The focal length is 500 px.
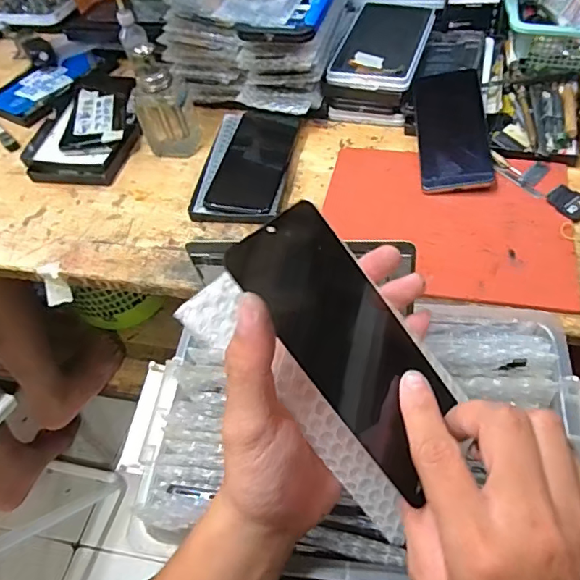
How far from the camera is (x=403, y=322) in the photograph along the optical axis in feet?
0.922

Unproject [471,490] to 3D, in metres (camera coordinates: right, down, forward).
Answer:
(0.080, 0.088, 0.212)

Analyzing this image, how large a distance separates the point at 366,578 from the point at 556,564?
14.8 cm

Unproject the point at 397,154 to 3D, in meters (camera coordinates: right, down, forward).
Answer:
(0.125, -0.156, 0.566)

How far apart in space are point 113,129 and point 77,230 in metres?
0.137

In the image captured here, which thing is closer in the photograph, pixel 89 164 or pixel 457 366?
pixel 457 366

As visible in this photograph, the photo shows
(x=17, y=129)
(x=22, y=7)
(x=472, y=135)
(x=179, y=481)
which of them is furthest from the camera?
(x=22, y=7)

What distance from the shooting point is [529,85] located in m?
0.587

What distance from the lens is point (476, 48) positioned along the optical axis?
0.608 meters

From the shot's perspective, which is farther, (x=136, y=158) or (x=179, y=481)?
(x=136, y=158)

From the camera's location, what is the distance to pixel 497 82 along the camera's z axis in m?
0.594

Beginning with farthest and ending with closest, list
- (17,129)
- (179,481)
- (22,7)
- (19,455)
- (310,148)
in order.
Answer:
(19,455) > (22,7) > (17,129) > (310,148) > (179,481)

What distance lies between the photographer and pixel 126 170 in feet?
2.002

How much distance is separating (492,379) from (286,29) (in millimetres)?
415

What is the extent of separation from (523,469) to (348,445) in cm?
8.5

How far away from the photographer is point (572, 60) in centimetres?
58.4

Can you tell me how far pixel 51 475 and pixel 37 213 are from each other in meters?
0.758

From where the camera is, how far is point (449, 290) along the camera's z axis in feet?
1.464

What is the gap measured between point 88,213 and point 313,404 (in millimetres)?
428

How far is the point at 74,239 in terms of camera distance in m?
0.554

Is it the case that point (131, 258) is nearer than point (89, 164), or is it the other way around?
point (131, 258)

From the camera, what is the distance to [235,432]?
0.224 metres

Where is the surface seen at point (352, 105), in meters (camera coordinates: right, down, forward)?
(0.076, -0.222, 0.595)
